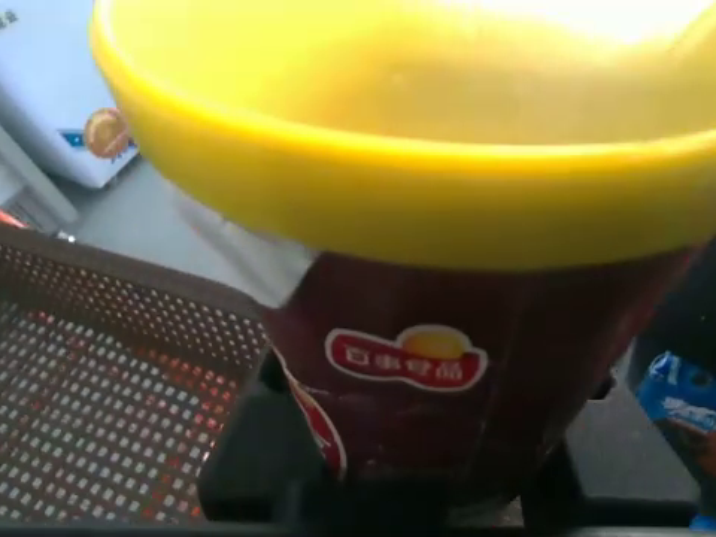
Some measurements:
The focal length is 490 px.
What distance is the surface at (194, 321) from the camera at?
Approximately 31.7cm.
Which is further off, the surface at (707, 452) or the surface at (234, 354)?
The surface at (707, 452).
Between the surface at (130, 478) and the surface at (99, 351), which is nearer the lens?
The surface at (130, 478).
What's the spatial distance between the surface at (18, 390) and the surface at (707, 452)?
Approximately 61.0cm.
